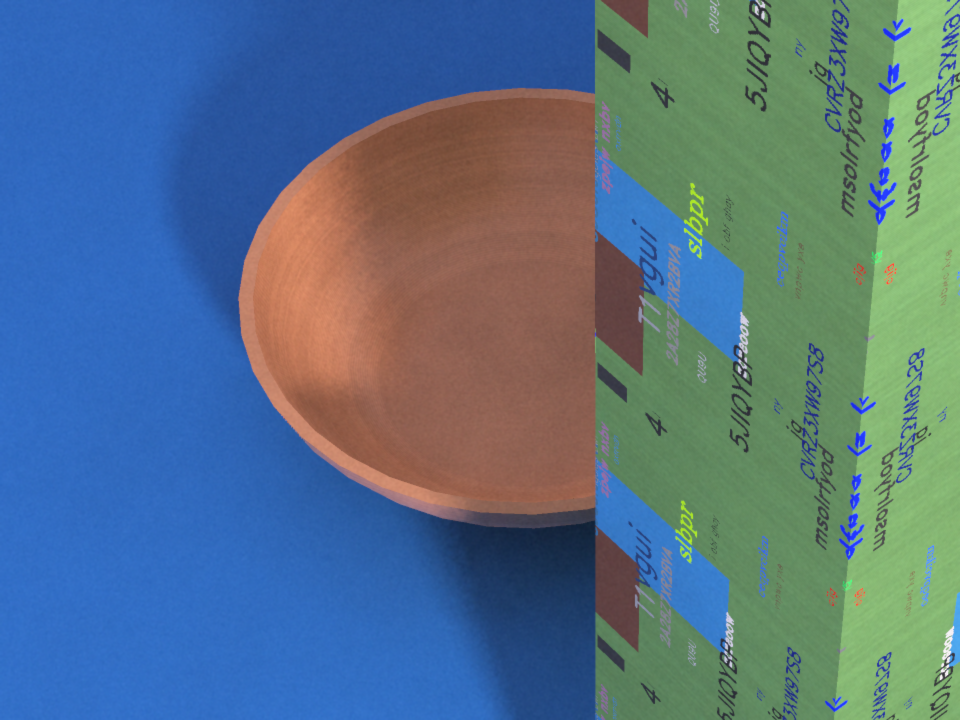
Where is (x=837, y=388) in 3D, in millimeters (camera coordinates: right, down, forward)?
(48, 4, 453)

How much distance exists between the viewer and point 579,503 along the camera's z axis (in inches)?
26.28

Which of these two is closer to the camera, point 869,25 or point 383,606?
point 869,25

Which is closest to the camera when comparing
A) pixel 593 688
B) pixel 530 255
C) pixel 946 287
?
pixel 946 287

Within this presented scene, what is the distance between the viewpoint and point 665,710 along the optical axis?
55.1 centimetres

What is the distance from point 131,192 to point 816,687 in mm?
307

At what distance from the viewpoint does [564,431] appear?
713 millimetres

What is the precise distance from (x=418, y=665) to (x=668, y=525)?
17.3cm

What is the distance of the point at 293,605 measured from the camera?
2.264 feet

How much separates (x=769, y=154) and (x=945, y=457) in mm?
62

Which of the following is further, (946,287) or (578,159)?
(578,159)

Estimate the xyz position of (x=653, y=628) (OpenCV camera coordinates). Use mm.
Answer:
(27, 43, 539)

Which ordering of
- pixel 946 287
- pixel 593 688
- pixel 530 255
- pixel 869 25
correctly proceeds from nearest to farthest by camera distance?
pixel 869 25 → pixel 946 287 → pixel 593 688 → pixel 530 255

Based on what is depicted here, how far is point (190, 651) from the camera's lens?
0.683 meters

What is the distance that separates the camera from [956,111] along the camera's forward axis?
1.376 ft

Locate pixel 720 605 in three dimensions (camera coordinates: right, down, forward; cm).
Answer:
(3.6, 3.7, 51.5)

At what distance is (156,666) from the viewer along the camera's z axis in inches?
26.80

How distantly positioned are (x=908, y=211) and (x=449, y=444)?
0.294 metres

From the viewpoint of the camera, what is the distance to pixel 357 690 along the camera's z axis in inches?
26.60

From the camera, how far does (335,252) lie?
0.734 m

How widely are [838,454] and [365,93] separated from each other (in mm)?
343

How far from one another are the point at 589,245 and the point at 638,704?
203mm

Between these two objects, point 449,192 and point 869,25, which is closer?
point 869,25
